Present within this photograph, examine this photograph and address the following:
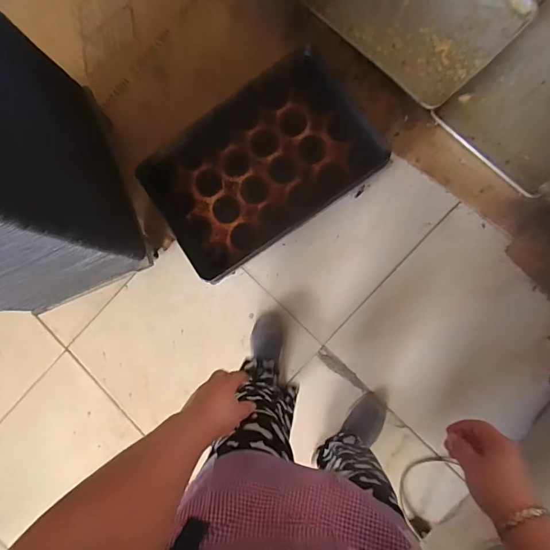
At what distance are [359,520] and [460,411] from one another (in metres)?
0.733

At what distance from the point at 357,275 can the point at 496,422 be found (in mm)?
568

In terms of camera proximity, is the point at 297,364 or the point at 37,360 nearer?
the point at 297,364

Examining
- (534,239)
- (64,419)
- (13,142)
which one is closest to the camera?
(13,142)

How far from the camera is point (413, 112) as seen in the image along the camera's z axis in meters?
1.208

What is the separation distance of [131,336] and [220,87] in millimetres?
929

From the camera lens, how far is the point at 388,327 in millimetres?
1231

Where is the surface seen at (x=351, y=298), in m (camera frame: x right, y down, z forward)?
(0.238, 0.074, 1.241)

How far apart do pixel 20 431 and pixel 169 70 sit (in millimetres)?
1346

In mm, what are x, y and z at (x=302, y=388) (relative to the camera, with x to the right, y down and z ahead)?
(82, 343, 1210)

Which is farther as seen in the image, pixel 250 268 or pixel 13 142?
pixel 250 268

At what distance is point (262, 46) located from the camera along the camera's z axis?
134.0cm

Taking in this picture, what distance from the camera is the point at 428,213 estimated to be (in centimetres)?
122.2

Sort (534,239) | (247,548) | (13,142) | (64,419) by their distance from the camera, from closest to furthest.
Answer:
1. (247,548)
2. (13,142)
3. (534,239)
4. (64,419)

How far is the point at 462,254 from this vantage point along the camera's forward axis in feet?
3.916

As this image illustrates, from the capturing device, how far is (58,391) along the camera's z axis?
132.2 cm

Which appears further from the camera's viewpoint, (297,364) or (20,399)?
(20,399)

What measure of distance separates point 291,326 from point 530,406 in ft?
2.302

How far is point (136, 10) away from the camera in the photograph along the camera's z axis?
140.4cm

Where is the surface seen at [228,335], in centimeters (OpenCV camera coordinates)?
(-14.7, 19.0, 125.6)

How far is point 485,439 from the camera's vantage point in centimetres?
47.9

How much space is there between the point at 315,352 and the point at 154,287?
56.5 centimetres

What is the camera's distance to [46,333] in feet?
4.428
